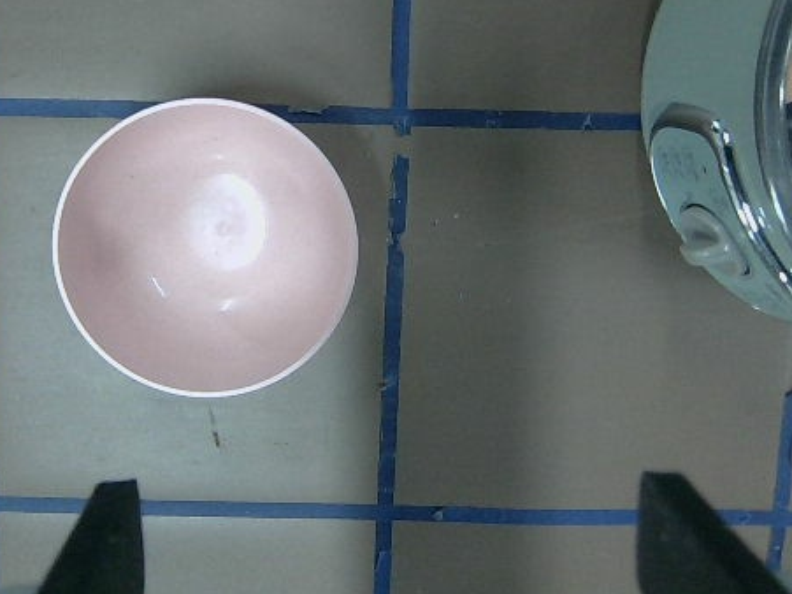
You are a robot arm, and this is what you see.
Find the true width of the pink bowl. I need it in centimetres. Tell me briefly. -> Looks like 14.9 cm.
